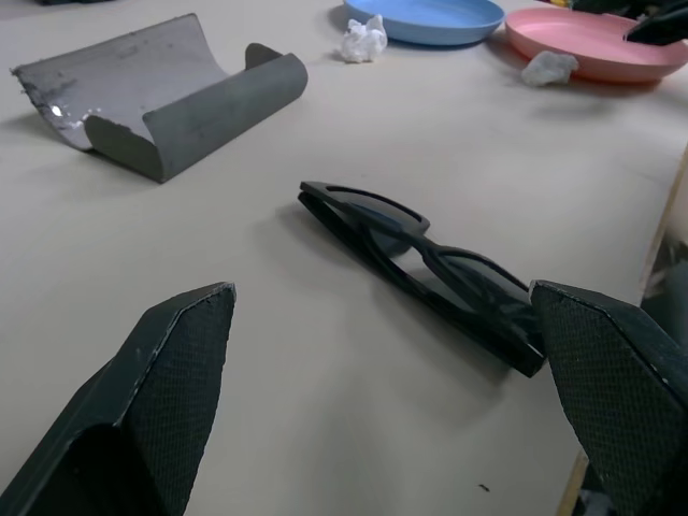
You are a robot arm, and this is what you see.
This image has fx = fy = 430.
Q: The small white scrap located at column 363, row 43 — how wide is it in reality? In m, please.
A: Approximately 0.045 m.
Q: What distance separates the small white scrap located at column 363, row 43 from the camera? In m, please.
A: Approximately 0.400 m.
